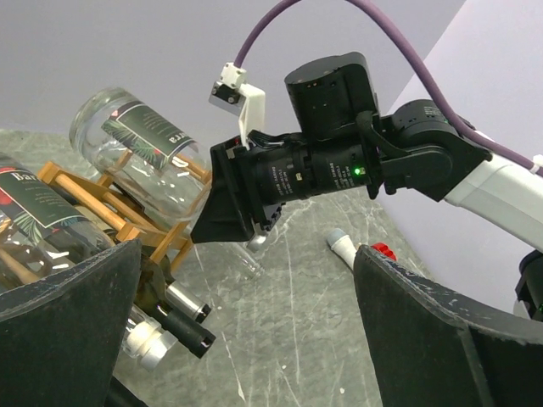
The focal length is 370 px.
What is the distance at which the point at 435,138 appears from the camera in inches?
12.01

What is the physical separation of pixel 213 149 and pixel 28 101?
22.01 inches

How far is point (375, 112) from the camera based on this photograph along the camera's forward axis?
0.315 m

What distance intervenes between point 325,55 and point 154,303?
71.2cm

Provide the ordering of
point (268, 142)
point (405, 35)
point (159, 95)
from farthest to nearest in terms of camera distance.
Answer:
point (405, 35)
point (159, 95)
point (268, 142)

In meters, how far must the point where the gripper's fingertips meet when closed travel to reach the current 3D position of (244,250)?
0.596

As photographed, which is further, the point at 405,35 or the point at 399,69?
the point at 399,69

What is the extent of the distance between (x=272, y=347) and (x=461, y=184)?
416 millimetres

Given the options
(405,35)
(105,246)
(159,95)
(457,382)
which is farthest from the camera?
(405,35)

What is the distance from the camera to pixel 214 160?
1.172 ft

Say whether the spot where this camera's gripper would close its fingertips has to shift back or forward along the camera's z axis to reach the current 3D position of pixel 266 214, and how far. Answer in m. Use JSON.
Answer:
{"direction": "forward", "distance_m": 0.221}

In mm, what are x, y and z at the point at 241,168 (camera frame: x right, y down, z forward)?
(-29, -34, 355)

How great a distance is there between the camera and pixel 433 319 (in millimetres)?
81

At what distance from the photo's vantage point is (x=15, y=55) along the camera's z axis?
0.631m

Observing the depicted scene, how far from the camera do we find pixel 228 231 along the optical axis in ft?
1.271

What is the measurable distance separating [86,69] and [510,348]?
2.630 ft

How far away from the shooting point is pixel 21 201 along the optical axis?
0.289m

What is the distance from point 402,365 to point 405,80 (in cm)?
107.4

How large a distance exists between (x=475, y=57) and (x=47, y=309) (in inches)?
41.17

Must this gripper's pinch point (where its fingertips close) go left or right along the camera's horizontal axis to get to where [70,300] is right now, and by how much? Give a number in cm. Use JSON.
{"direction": "left", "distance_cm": 4.2}

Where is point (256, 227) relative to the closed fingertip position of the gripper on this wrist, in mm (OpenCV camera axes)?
(-5, 6, 228)

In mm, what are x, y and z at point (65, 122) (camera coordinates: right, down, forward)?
(-432, -170, 753)

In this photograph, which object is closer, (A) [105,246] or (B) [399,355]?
(B) [399,355]

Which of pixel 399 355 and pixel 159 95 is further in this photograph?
pixel 159 95

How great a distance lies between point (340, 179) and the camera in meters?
0.343

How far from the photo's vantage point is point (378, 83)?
1009 millimetres

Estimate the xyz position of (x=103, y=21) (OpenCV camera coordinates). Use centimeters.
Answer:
(-30.2, -32.8, 64.7)
